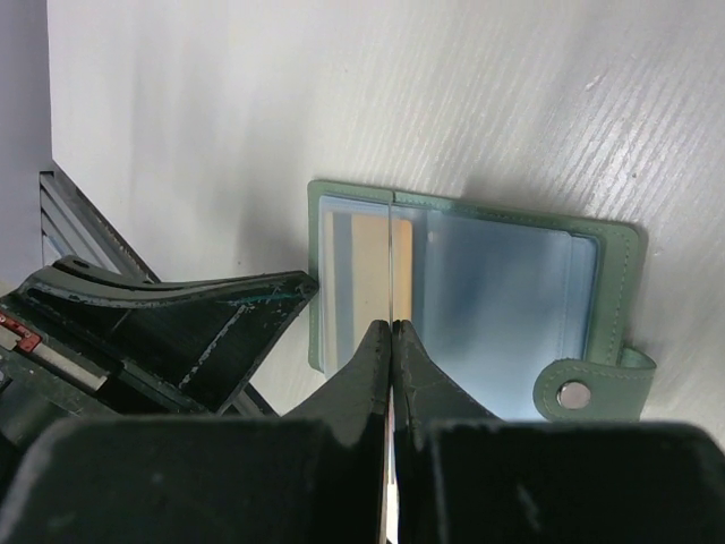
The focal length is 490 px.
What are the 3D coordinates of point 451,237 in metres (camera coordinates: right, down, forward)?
(0.037, -0.014, 0.200)

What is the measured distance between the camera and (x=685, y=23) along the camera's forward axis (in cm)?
13.3

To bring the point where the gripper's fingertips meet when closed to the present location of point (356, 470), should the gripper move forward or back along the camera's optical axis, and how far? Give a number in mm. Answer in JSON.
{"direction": "back", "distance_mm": 104}

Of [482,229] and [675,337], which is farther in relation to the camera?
[482,229]

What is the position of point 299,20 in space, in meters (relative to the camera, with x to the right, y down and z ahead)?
(-0.030, -0.122, 0.239)

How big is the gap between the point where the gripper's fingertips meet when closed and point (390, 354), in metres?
0.037

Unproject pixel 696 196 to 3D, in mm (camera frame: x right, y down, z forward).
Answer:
(100, -22, 139)

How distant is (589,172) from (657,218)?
26 mm

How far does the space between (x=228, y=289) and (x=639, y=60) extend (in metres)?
0.189

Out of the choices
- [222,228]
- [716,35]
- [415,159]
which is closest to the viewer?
[716,35]

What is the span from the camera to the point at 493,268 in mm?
189

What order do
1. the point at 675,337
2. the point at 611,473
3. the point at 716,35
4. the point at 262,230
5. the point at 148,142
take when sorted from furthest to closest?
the point at 148,142 > the point at 262,230 > the point at 675,337 > the point at 716,35 > the point at 611,473

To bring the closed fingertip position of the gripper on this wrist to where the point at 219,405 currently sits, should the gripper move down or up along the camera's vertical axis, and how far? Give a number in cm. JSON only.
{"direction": "down", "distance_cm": 4.7}

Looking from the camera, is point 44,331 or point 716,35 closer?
point 716,35

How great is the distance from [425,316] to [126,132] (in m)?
0.302

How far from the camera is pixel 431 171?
0.203m

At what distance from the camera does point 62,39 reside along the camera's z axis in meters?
0.443

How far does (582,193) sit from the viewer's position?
16.2cm

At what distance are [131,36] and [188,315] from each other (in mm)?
239

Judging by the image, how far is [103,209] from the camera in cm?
45.3

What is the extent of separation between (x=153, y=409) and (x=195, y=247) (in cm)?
15.4

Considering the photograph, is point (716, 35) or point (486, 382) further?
point (486, 382)

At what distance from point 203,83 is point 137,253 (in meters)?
0.176

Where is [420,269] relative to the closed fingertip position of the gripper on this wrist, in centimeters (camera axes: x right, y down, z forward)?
(1.7, -1.9, 6.5)

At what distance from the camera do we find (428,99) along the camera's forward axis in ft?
0.647

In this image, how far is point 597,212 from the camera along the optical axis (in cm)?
15.9

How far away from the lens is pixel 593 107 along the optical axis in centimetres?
15.4
